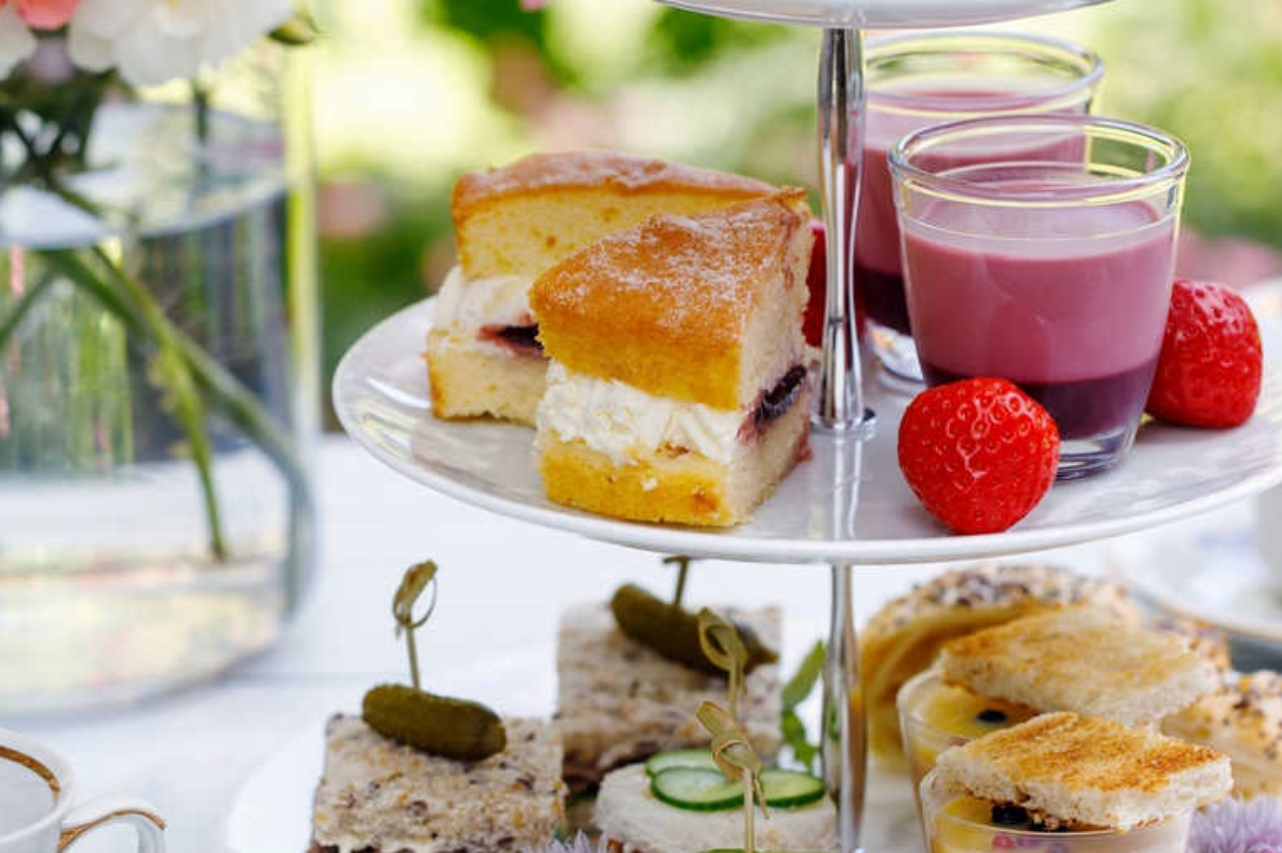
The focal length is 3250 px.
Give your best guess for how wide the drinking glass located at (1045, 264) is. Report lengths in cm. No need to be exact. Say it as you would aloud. six centimetres
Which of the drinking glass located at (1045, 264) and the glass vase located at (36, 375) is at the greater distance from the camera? the glass vase
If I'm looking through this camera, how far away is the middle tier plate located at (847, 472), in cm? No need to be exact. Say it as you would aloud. seventy-two centimetres
